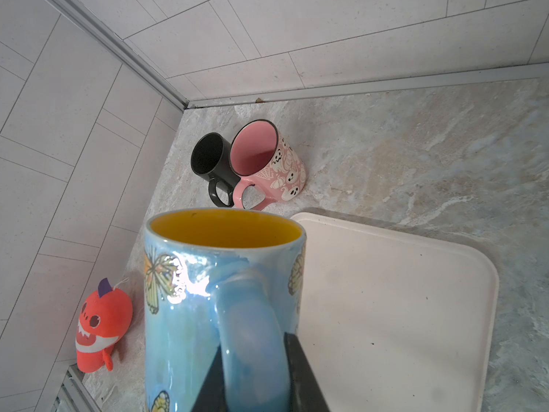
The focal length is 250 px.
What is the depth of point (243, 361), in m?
0.07
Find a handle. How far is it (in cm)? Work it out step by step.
Position in the image: (254, 355)
Endpoints: (221, 349), (283, 341)
Apparent span = √((283 - 221)² + (349 - 341)²) = 63 px
Actual span ≈ 1.8 cm
Depth = focal length × actual span / apparent span = 250 × 1.8 / 63 = 7.1 cm
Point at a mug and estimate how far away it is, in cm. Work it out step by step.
Position in the image: (261, 150)
Endpoints: (264, 120), (270, 202)
Apparent span = √((270 - 264)² + (202 - 120)²) = 82 px
Actual span ≈ 12.7 cm
Depth = focal length × actual span / apparent span = 250 × 12.7 / 82 = 38.7 cm
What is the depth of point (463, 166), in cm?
32.2
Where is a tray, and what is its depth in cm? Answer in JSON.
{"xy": [401, 293], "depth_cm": 31.5}
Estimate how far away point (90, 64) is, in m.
0.57
